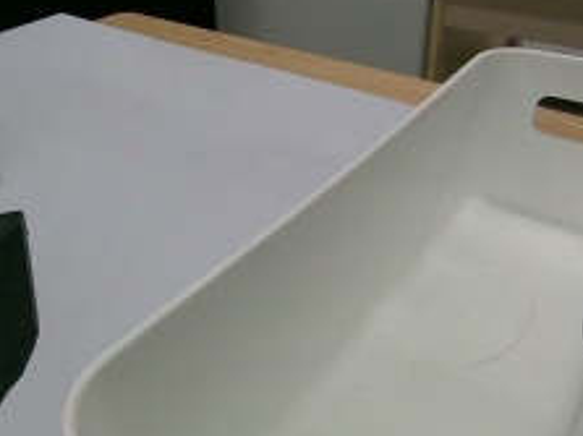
Given point (254, 150) and point (330, 327), return the one closer to the camera.
Point (330, 327)
Which one is less deep in the scene, point (291, 144) or point (563, 144)?
Point (563, 144)
Find the real distance, not the image one, between point (291, 144) and point (330, 74).
18.1 cm
If I'm looking through this camera, how far away is point (87, 262)?
31.0 cm
Guess how far point (330, 74) is from the lens.
56.3 cm
What's the range from the camera to point (435, 155)?
27.4 cm
How far from point (254, 150) is point (563, 144)?
19.9 cm
